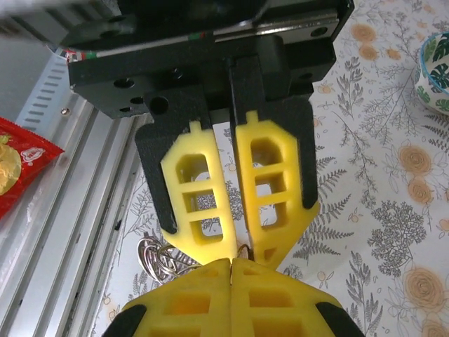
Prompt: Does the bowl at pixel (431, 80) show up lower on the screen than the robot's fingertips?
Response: No.

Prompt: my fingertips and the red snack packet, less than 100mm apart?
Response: No.

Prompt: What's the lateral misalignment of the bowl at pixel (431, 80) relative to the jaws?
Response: Right 237mm.

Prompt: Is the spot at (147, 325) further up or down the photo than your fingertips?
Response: Down.

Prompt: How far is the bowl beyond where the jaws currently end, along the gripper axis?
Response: ~255mm.

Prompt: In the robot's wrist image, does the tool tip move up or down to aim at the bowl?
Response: Up.

